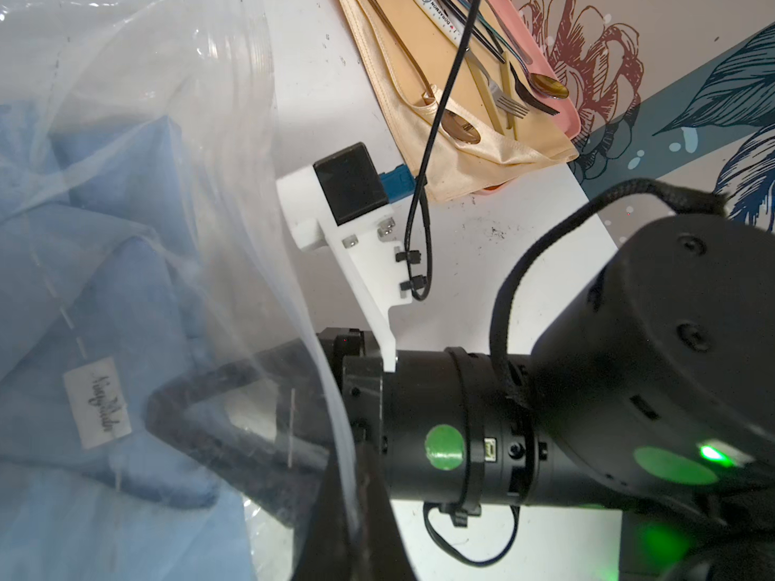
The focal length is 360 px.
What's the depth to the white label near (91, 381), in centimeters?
15.4
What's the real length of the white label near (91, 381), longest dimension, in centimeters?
3.2
